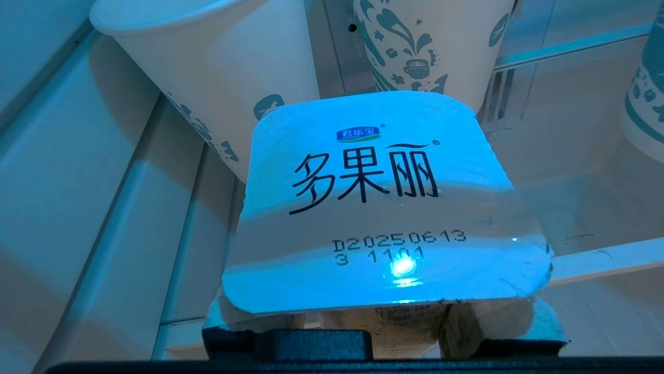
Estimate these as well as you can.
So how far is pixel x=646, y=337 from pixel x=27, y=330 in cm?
around 32.6 cm
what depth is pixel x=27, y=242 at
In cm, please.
around 13.6 cm
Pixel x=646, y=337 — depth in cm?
around 20.8 cm
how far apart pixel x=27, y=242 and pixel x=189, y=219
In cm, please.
around 11.1 cm
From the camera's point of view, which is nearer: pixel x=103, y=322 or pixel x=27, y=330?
pixel x=27, y=330
